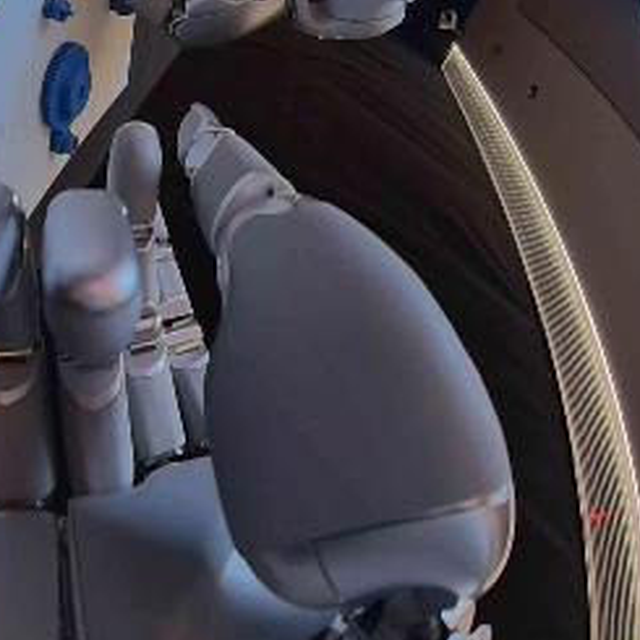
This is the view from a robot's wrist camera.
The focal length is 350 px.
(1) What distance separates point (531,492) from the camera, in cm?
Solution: 113.2 cm
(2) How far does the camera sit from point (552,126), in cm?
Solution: 170.6 cm
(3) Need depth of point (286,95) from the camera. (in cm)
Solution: 128.7 cm
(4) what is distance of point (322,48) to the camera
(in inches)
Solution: 63.2 in
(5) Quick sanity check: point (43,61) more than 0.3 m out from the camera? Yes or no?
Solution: no
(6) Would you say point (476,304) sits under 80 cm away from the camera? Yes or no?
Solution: no
